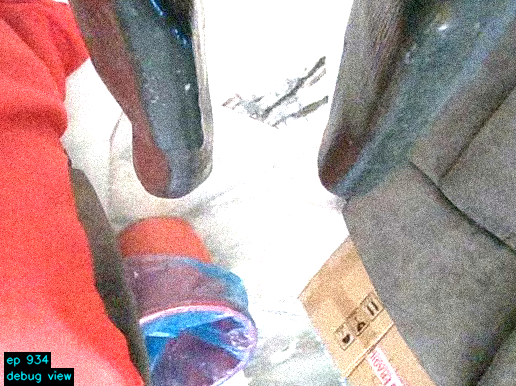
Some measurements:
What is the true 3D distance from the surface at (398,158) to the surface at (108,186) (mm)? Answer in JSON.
{"result_mm": 732}
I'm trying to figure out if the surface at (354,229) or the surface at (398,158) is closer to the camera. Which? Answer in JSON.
{"result": "surface at (398,158)"}
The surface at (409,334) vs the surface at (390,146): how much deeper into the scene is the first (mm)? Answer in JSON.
{"result_mm": 586}
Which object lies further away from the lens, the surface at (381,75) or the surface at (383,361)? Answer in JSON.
{"result": "surface at (383,361)"}
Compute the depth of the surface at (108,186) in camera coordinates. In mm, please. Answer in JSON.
{"result_mm": 745}
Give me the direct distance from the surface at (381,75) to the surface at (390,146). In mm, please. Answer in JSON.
{"result_mm": 16}
